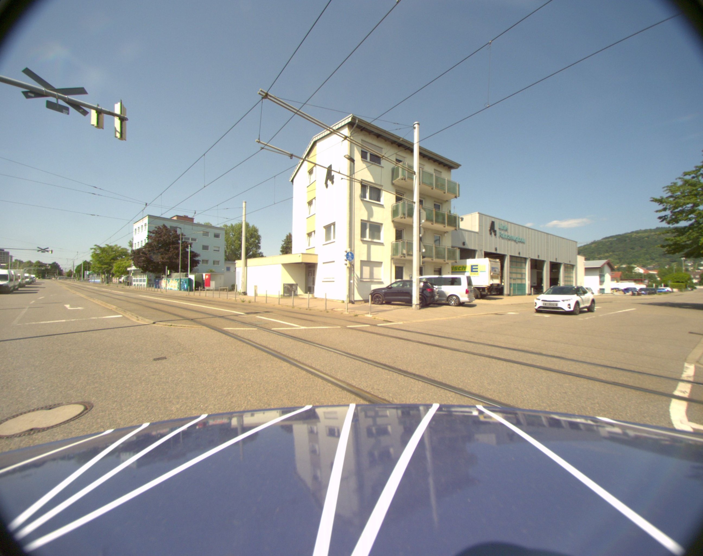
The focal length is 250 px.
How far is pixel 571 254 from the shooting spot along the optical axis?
1520 inches

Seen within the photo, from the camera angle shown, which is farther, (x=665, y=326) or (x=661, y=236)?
(x=661, y=236)

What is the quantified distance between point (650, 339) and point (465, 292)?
755cm

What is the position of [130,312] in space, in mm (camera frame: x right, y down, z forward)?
(-10970, 1578, 12174)

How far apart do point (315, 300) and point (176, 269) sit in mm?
38702

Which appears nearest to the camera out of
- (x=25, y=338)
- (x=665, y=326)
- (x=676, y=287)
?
(x=25, y=338)

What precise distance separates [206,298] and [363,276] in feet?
50.3

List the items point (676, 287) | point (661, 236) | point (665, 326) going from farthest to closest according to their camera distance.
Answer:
1. point (676, 287)
2. point (661, 236)
3. point (665, 326)

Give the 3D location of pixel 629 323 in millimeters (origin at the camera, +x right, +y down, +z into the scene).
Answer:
(12107, 1877, 10818)

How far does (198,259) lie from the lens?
47.1 meters

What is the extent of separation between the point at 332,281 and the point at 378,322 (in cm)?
810

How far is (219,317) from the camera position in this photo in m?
10.9

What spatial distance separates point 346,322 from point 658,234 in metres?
25.4

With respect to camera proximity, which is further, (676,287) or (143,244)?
(676,287)

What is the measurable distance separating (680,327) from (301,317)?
15.9 metres

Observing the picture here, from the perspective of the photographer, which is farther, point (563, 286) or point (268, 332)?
point (563, 286)

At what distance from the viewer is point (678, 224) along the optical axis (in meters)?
17.7

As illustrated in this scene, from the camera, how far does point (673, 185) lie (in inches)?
734

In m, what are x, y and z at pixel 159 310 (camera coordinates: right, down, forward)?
(-10.35, 1.59, 13.23)

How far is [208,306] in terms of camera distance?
15.8 m

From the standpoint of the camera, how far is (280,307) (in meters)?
15.5

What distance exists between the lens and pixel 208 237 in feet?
190

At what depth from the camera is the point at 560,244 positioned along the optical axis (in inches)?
1432
